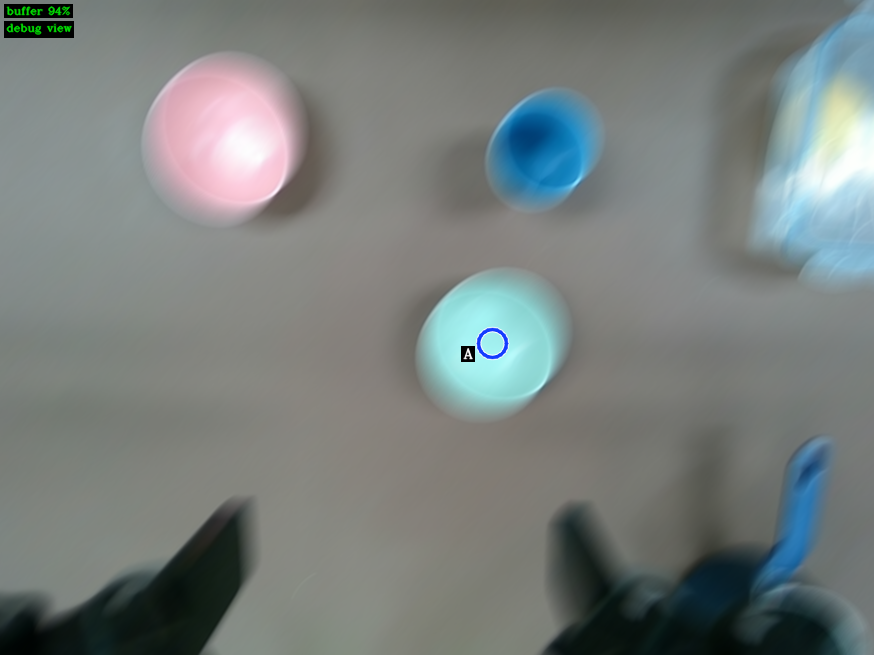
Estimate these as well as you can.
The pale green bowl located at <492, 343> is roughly 13.9 centimetres across.
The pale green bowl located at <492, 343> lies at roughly 57.4 centimetres from the camera.
